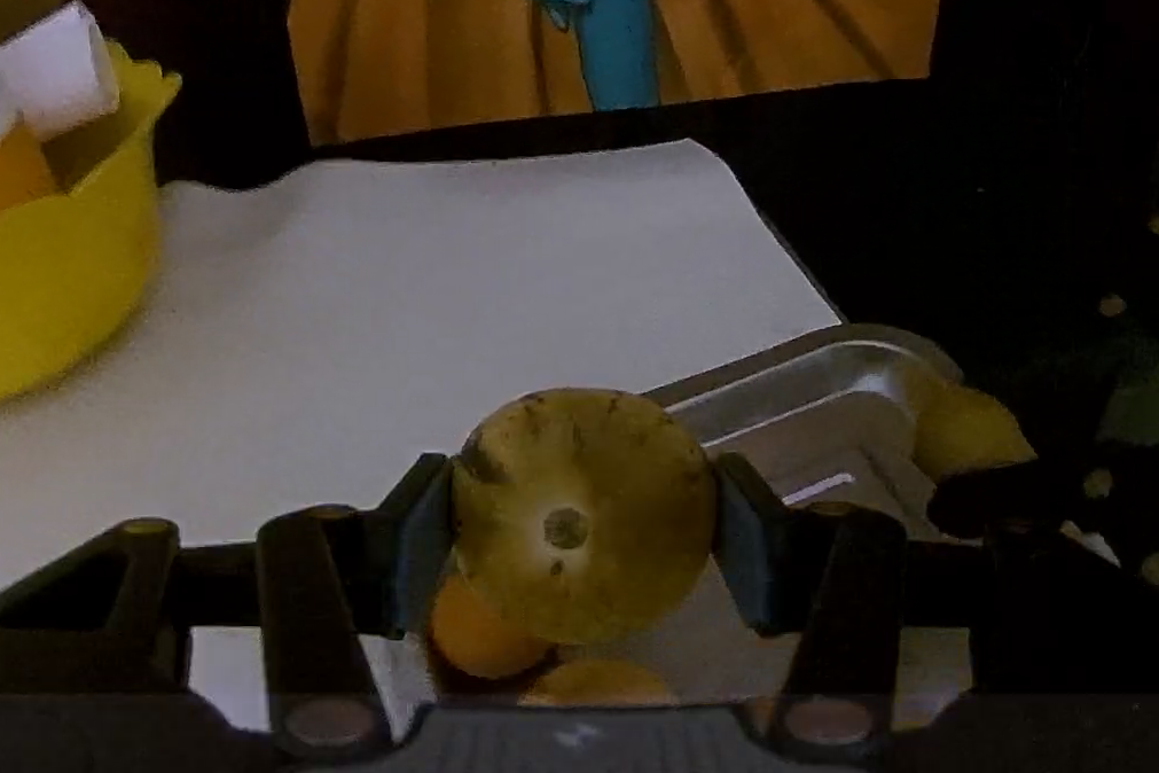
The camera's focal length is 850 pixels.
* **the large round yellow-brown fruit at <581, 496> aperture needed:** 45 mm
* **which farther the large round yellow-brown fruit at <581, 496> or the lemon at <963, 428>:** the lemon
